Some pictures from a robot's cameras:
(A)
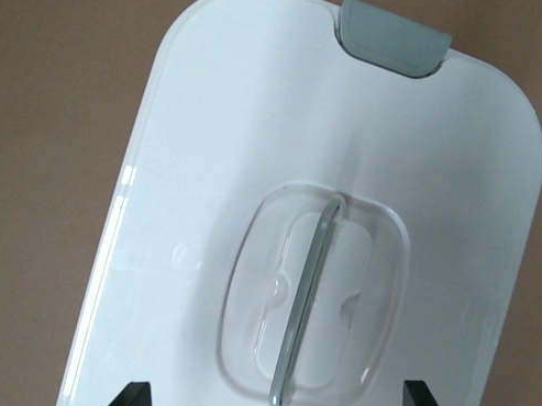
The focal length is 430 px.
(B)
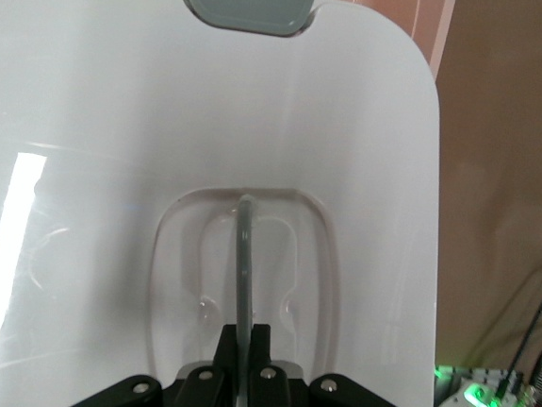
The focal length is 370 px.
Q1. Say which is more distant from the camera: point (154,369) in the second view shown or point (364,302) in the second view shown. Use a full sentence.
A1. Out of point (154,369) in the second view shown and point (364,302) in the second view shown, the one further from the camera is point (364,302) in the second view shown.

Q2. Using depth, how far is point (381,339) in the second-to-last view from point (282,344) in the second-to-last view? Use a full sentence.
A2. Measured in 3D, the distance from point (381,339) in the second-to-last view to point (282,344) in the second-to-last view is 6.0 cm.

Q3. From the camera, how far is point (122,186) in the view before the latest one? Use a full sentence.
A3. The range from the camera to point (122,186) in the view before the latest one is 23.1 cm.

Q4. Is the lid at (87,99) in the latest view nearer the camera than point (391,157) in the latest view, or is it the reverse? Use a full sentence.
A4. The nearer to the camera, of the lid at (87,99) in the latest view and point (391,157) in the latest view, is the lid at (87,99) in the latest view.

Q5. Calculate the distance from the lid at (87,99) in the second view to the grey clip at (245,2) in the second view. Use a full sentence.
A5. The real-world distance between the lid at (87,99) in the second view and the grey clip at (245,2) in the second view is approximately 8.9 cm.

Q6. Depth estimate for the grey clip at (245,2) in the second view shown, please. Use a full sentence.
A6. The distance between the camera and the grey clip at (245,2) in the second view shown comes out to 18.0 cm.

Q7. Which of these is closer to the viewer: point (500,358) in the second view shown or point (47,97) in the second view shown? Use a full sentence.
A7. Comparing point (500,358) in the second view shown with point (47,97) in the second view shown, the nearer to the camera is point (47,97) in the second view shown.

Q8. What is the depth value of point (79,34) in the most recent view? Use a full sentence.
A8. The photo places point (79,34) in the most recent view at a depth of 15.9 cm.

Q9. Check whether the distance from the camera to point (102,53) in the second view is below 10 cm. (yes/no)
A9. no

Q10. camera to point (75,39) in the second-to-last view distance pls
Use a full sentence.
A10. The z-distance from the camera to point (75,39) in the second-to-last view is 36.8 cm.

